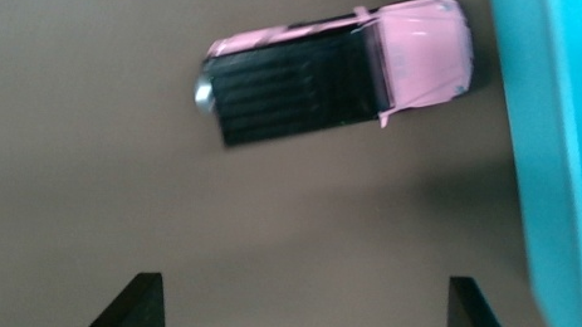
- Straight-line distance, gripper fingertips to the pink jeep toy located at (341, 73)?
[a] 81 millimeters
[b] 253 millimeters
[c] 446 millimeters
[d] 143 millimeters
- a
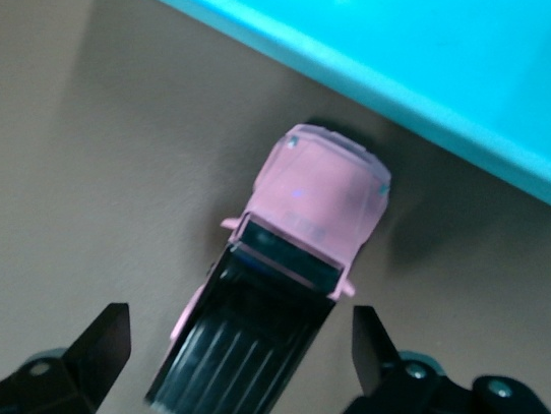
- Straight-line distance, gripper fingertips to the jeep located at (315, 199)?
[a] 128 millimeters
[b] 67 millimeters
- b
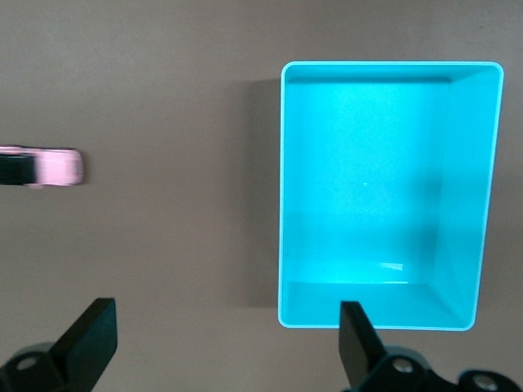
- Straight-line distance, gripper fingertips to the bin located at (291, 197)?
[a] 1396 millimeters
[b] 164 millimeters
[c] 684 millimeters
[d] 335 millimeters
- d
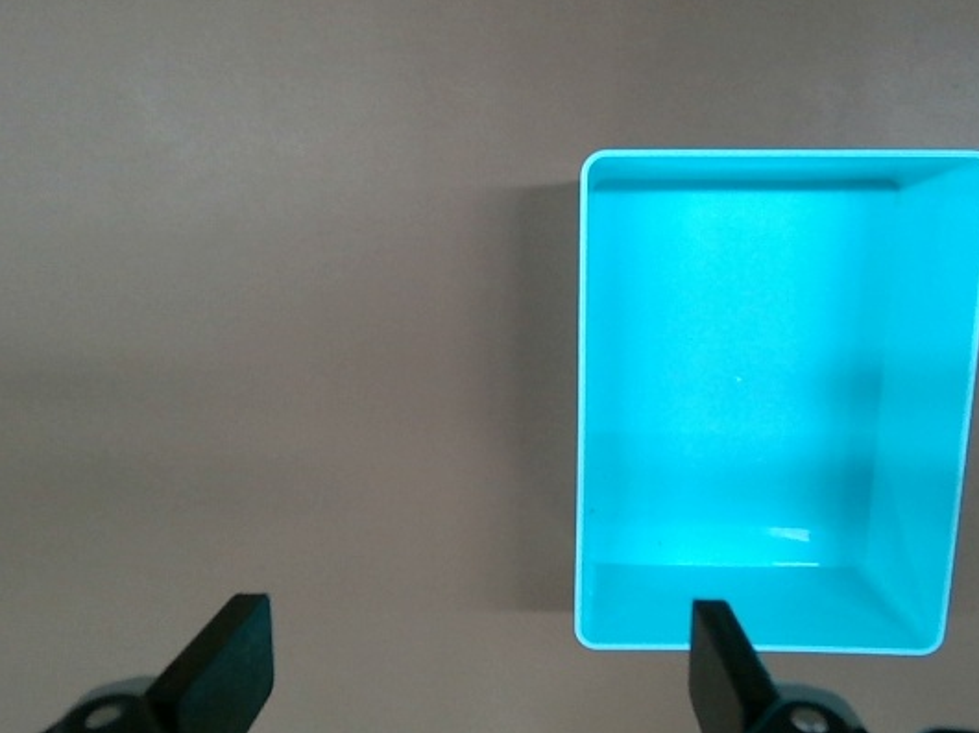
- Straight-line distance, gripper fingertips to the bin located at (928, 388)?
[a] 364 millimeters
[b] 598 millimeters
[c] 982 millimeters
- a
